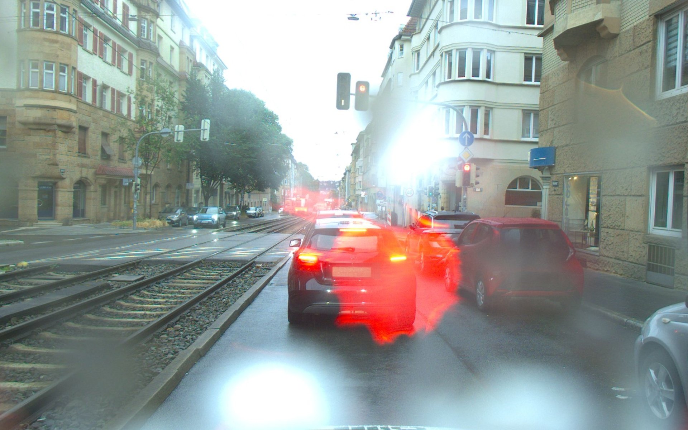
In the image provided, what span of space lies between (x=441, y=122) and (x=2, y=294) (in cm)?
2804

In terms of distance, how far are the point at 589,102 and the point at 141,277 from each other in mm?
13001

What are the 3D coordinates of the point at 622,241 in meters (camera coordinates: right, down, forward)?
(6.52, 0.69, 13.80)

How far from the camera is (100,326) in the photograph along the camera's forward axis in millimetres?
8174

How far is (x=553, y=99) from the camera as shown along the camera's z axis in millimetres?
18453

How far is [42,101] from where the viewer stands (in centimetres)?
3315

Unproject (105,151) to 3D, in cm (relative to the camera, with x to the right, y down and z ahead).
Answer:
(-1762, -414, 4183)

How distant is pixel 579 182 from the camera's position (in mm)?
17296

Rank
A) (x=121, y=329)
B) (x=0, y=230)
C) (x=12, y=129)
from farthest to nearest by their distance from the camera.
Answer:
(x=12, y=129)
(x=0, y=230)
(x=121, y=329)

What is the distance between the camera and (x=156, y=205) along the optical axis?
53.2m

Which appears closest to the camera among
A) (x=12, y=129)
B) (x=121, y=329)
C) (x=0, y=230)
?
(x=121, y=329)

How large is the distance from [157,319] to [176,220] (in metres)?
36.6

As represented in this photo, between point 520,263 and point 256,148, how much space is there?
168 ft

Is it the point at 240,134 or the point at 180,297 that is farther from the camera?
the point at 240,134

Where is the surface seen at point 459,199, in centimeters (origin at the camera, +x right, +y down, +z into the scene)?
(749, -76, 3927)

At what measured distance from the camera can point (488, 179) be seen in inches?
1357

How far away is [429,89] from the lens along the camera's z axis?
42778 mm

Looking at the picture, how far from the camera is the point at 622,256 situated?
1379 cm

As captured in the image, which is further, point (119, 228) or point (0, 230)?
point (119, 228)

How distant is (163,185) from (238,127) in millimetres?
8903

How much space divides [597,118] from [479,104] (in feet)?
62.2

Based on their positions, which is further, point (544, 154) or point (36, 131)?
point (36, 131)

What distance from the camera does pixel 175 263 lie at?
52.5 ft
